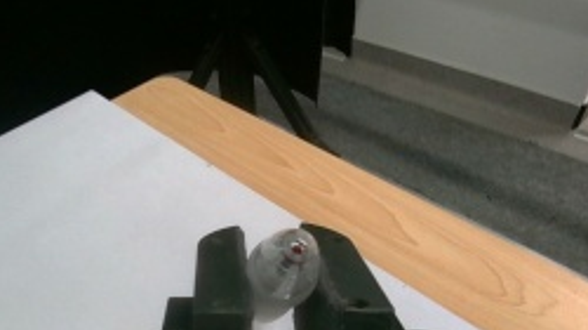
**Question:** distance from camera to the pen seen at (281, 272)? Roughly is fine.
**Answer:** 9 centimeters

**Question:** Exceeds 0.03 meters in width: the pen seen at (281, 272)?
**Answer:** No

